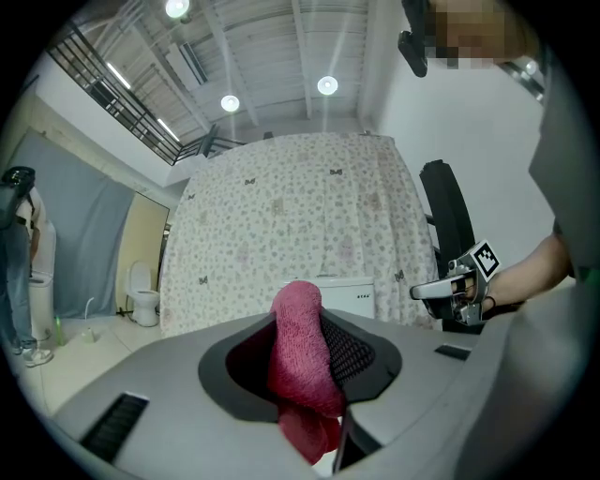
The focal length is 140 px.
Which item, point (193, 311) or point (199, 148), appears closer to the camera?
point (193, 311)

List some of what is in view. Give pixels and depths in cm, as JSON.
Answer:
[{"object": "pink cloth", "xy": [301, 352], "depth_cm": 7.8}]

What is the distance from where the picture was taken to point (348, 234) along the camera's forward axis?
2.429 feet

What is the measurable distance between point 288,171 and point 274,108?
14.472ft

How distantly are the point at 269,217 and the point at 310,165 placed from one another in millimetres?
455

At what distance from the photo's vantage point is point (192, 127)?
10.055 feet

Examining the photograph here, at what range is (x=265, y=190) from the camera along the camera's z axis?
2.923ft

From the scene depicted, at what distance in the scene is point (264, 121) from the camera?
3.777 meters

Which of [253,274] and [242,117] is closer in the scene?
[253,274]

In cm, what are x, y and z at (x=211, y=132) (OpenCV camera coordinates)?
(-248.5, -292.2, 298.4)

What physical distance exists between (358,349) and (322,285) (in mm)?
430

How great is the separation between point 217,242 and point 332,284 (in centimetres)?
75.3

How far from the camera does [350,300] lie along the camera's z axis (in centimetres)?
45.3

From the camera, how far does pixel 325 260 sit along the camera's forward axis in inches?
28.46

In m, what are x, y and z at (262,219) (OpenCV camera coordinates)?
(-0.236, -0.109, 0.832)

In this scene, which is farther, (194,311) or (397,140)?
(397,140)

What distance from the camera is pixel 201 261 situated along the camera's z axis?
81.9 cm

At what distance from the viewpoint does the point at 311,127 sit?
3.701 m
